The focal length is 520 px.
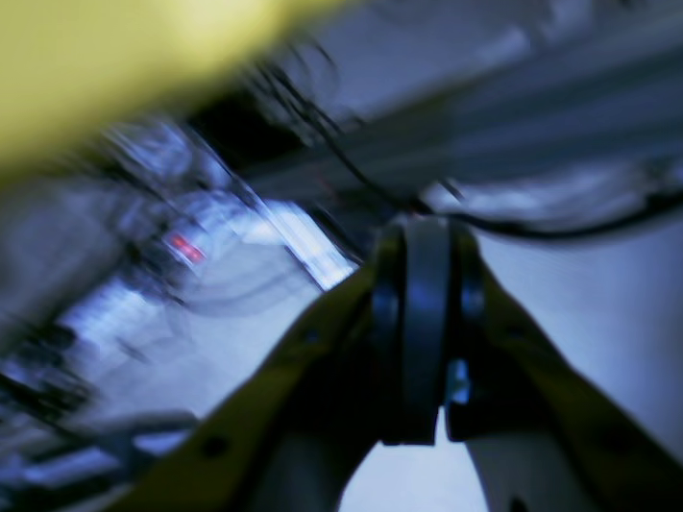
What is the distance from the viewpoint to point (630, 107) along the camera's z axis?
0.208 meters

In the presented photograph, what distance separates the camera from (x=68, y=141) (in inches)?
7.21

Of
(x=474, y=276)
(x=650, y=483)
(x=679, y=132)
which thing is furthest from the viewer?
(x=679, y=132)

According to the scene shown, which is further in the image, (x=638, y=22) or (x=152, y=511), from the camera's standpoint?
(x=638, y=22)

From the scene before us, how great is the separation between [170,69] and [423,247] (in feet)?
0.440

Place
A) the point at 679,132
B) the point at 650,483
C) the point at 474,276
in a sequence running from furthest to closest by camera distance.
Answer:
the point at 679,132 → the point at 474,276 → the point at 650,483

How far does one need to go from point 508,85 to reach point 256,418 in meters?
0.233

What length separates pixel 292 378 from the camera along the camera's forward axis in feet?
0.252

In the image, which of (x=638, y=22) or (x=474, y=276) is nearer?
(x=474, y=276)

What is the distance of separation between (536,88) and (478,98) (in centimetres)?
3.7

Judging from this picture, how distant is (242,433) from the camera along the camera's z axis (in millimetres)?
66

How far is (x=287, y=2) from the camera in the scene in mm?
205

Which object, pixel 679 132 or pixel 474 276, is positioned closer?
pixel 474 276

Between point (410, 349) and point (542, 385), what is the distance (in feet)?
0.097

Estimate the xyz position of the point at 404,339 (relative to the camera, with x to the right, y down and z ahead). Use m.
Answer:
(0.012, 0.015, 0.093)

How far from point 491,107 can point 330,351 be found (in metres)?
0.217

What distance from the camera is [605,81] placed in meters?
0.212

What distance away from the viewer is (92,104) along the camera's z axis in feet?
0.602

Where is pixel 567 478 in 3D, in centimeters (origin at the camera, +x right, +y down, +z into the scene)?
(2.7, 2.6, 5.7)

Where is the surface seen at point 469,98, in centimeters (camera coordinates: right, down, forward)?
(6.9, -8.4, 27.8)

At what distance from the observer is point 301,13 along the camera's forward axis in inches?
8.13

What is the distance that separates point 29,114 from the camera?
17.7 centimetres
